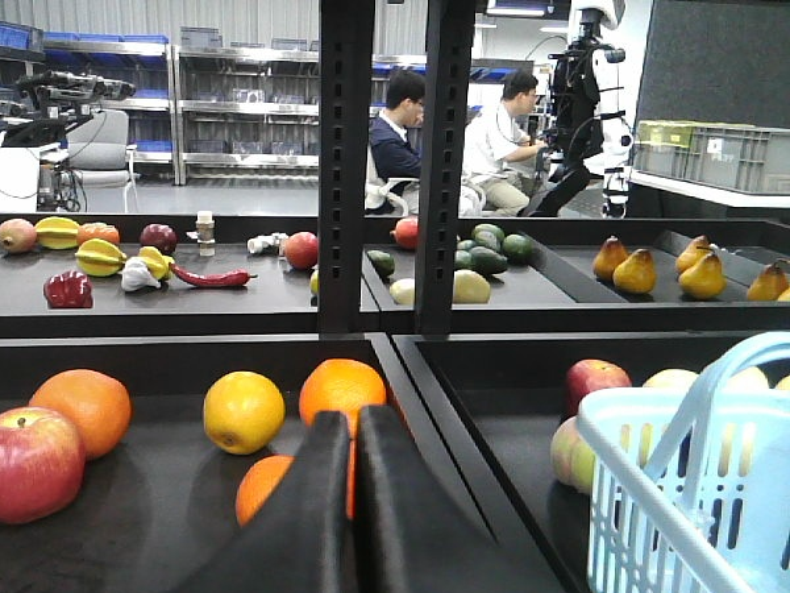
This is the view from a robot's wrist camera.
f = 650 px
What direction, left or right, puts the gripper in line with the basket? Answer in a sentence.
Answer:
To grasp the basket, the jaws have to slide right.
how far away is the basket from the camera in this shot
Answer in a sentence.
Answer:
The basket sits 33.5 centimeters from the camera.
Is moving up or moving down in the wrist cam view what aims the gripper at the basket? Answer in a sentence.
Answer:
In my own camera frame, to point at the basket I have to go down.
